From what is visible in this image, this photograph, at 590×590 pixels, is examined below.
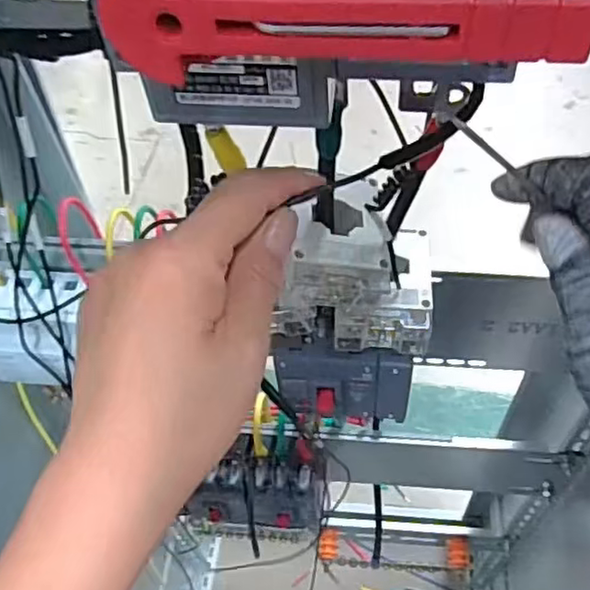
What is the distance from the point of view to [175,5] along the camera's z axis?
179mm

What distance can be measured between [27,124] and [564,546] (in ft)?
2.475

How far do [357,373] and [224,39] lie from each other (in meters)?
0.303

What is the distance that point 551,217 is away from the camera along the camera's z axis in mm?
253

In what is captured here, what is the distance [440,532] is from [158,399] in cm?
81.3

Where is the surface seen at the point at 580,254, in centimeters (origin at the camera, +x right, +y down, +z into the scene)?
(11.4, -1.6, 24.8)

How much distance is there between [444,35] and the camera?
17.6 centimetres

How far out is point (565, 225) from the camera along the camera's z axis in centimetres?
25.0

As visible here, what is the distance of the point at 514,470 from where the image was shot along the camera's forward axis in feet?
3.394

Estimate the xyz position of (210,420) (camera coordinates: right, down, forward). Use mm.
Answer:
(-29, 46, 230)

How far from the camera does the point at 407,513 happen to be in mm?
1372

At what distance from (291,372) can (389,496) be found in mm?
1023

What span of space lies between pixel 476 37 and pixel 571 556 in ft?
2.447

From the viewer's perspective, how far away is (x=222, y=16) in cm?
18.0

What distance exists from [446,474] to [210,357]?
38.56 inches

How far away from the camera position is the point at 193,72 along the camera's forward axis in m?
0.256

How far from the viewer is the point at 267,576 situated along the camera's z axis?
124.9 cm

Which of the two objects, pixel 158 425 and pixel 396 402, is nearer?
pixel 158 425

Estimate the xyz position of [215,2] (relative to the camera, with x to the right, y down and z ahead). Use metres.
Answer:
(-0.021, -0.078, 0.178)
